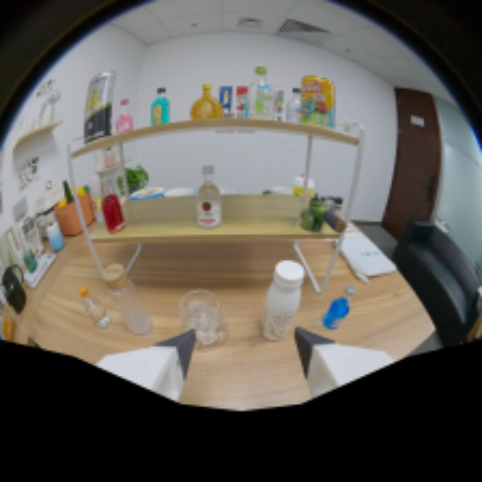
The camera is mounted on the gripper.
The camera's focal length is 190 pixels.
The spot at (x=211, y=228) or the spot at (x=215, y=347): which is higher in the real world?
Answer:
It's the spot at (x=211, y=228).
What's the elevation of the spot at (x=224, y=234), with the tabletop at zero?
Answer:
It's 16.0 centimetres up.
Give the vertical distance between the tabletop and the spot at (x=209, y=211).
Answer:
It's 19.2 centimetres up.
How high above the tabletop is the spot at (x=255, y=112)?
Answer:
Its height is 34.5 centimetres.
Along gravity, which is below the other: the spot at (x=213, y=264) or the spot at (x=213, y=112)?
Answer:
It's the spot at (x=213, y=264).
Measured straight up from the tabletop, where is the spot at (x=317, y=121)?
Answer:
Its height is 34.3 centimetres.
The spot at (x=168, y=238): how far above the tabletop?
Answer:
It's 15.6 centimetres up.
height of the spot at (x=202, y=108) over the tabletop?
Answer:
Its height is 36.9 centimetres.
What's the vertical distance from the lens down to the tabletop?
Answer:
It's 30.4 centimetres up.
